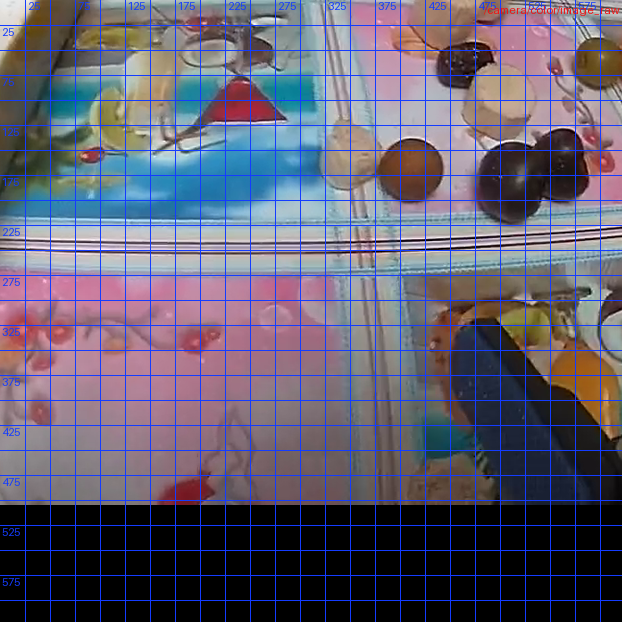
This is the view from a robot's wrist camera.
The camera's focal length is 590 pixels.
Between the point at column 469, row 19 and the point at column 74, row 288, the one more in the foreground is the point at column 74, row 288.
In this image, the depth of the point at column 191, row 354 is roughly 17.3 cm.
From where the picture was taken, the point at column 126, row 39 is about 24.6 cm away.
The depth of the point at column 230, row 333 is 17.8 cm.
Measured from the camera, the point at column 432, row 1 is 23.9 cm away.
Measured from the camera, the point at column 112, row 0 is 26.1 cm away.
